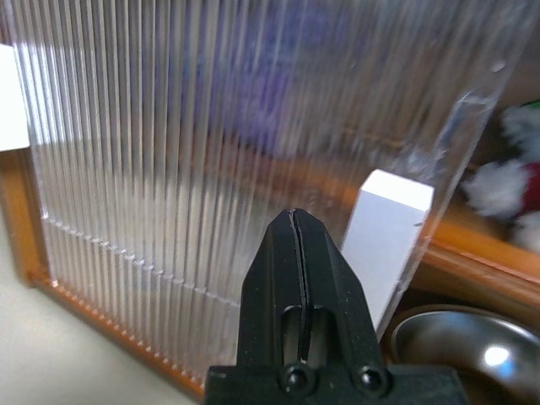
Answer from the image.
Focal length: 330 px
<question>Given pixel (400, 223) and pixel (118, 83), return the one farther from the camera.</question>
<answer>Pixel (118, 83)</answer>
<question>distance camera pixel (249, 305)
In millimeters, please.</question>
<answer>71 mm</answer>
<question>What's the distance between pixel (351, 388) and pixel (400, 385)? In millimeters, please.</question>
<answer>9 mm</answer>
<question>In the actual world, pixel (400, 223) is how far from pixel (336, 358)? In millimeters, please.</question>
<answer>50 mm</answer>
